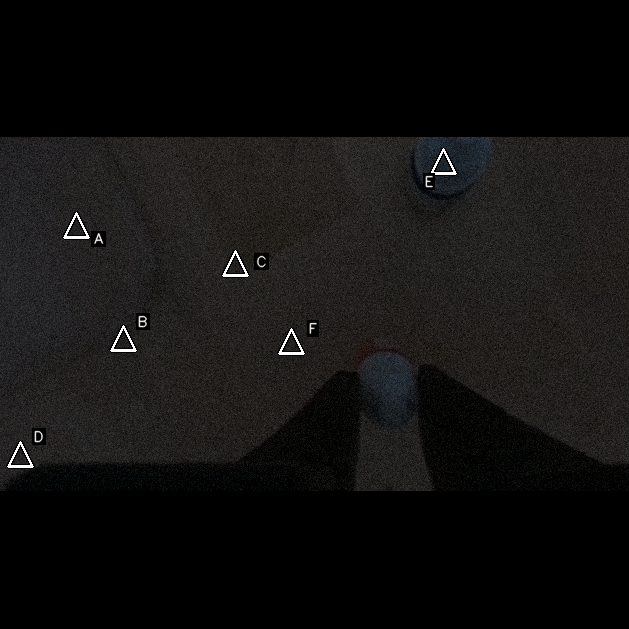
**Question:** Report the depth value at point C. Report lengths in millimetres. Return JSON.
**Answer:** {"estimate_mm": 136}

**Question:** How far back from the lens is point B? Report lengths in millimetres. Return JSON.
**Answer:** {"estimate_mm": 144}

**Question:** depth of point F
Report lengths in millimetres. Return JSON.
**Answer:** {"estimate_mm": 135}

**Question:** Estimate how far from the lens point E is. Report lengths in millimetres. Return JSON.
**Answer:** {"estimate_mm": 88}

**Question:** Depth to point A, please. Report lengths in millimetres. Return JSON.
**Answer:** {"estimate_mm": 145}

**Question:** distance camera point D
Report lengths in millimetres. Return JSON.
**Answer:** {"estimate_mm": 153}

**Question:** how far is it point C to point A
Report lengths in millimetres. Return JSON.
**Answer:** {"estimate_mm": 58}

